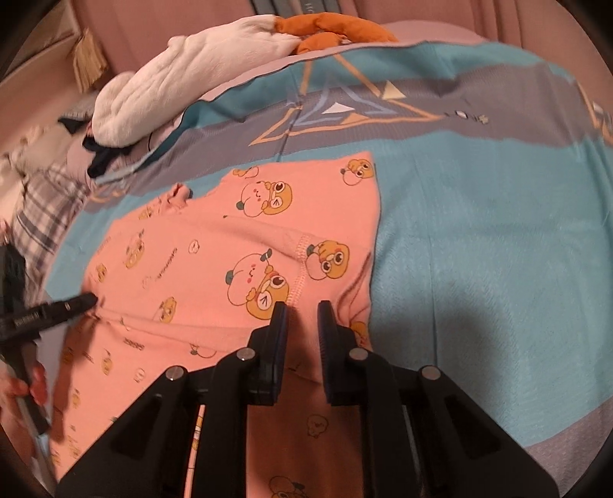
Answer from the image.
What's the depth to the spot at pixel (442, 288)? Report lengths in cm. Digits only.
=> 10.3
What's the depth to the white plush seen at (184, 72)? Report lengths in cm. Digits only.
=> 30.6
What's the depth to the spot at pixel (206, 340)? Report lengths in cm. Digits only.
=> 12.4
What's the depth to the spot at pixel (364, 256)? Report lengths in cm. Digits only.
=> 12.5
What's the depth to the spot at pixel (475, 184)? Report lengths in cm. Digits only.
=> 13.3
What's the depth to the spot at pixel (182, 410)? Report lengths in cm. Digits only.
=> 5.0
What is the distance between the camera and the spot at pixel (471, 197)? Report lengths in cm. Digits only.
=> 12.8
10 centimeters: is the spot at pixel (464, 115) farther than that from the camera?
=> yep
